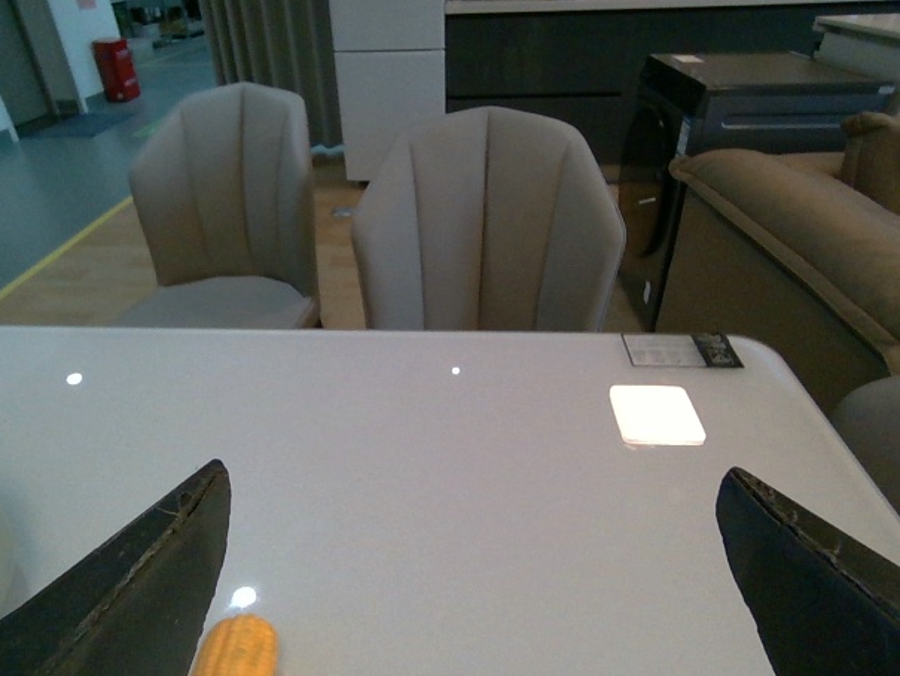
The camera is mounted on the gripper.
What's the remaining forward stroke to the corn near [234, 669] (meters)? For the fingertips to be even with the corn near [234, 669], the arm must advance 0.143 m.
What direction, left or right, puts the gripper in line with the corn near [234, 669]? The corn near [234, 669] lies to the gripper's left.
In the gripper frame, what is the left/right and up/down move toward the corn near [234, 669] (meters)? To center the corn near [234, 669] on the tool axis, the gripper moves 0.127 m to the left and 0.286 m down.
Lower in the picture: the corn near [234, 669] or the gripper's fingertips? The corn near [234, 669] is lower in the picture.
